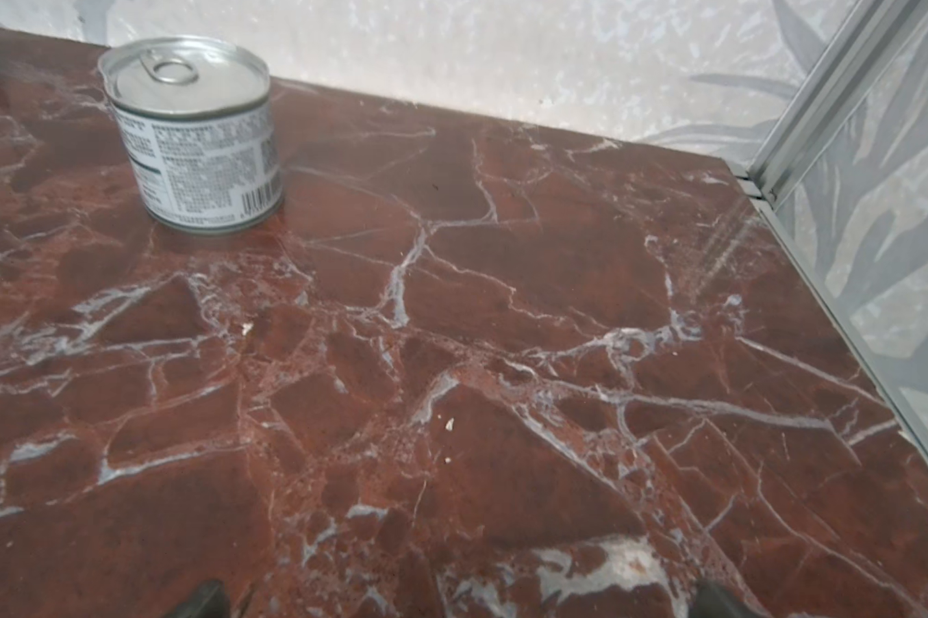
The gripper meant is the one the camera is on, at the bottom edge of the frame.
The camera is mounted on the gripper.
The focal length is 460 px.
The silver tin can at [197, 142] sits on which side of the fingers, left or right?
Left.
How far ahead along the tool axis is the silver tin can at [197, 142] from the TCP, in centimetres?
~16.4 cm.
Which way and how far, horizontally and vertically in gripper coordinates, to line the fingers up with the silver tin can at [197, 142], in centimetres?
Left 12.2 cm and up 6.6 cm.
